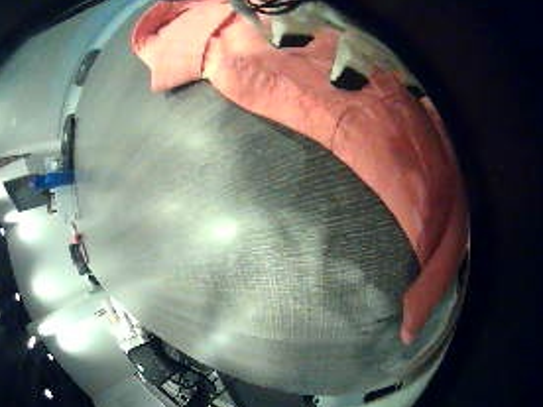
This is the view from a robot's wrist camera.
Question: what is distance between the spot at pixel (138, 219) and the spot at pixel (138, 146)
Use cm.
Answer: Approximately 8.6 cm

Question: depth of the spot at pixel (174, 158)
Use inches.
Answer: Approximately 4.0 in

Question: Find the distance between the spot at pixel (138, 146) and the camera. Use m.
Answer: Approximately 0.113 m

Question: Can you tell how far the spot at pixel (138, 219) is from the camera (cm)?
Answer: Approximately 12.3 cm

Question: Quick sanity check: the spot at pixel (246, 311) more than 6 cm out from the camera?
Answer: Yes

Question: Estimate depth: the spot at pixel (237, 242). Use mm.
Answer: Approximately 93 mm

